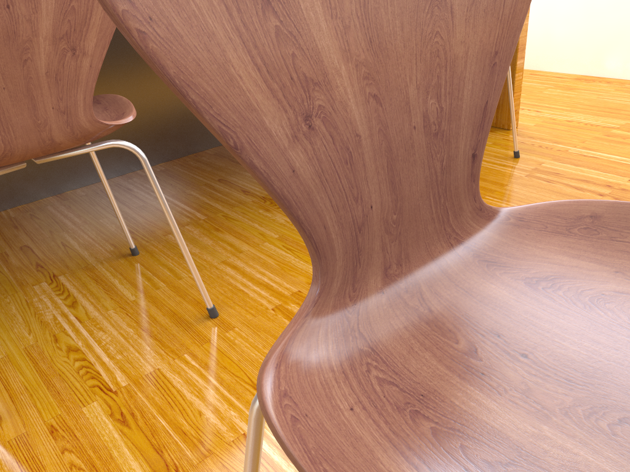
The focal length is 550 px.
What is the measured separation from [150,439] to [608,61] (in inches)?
102

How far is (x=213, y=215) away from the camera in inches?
58.1

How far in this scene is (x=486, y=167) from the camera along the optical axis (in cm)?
164

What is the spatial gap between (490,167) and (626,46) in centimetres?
133

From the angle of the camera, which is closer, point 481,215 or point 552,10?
point 481,215

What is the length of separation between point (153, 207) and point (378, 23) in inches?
50.8

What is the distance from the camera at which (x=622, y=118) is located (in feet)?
6.45

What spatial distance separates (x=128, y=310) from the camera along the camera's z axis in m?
1.09

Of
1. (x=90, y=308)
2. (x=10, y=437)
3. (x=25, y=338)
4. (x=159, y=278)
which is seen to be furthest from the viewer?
(x=159, y=278)

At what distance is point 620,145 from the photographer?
1729 millimetres

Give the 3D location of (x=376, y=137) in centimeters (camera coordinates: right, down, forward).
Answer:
(4, -7, 38)

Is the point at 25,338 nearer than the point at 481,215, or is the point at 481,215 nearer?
the point at 481,215

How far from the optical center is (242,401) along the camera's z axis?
0.85 m

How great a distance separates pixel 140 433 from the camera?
0.80 m

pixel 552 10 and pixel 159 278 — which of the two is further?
pixel 552 10

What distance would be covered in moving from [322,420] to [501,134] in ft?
5.91

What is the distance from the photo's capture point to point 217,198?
62.2 inches

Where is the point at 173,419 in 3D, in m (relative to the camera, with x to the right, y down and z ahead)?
(-0.21, 0.28, 0.82)

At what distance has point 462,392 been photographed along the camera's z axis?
33 cm

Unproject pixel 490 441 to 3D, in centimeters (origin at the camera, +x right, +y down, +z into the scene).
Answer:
(9, 11, 29)

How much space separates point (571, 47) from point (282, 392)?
2.80 m

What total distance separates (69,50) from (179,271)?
22.4 inches

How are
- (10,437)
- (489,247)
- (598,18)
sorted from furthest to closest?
(598,18) → (10,437) → (489,247)
